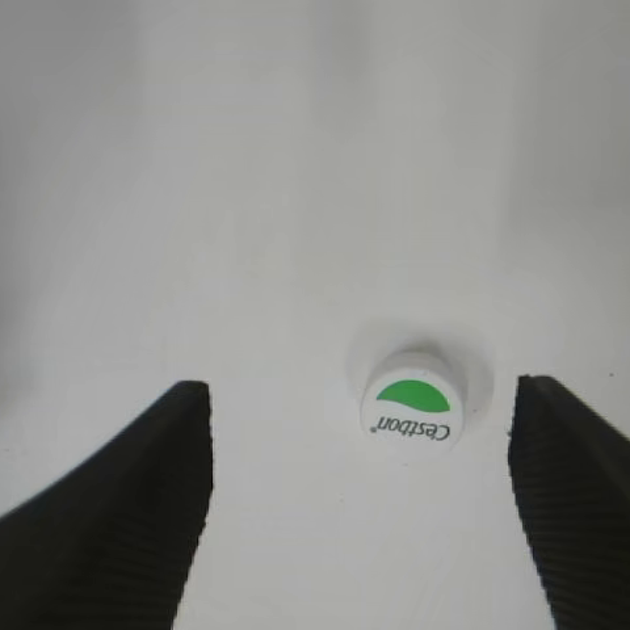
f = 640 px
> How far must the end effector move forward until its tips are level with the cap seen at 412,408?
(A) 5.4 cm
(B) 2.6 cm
A
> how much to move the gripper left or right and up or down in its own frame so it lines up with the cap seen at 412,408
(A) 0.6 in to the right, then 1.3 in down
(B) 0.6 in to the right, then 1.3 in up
A
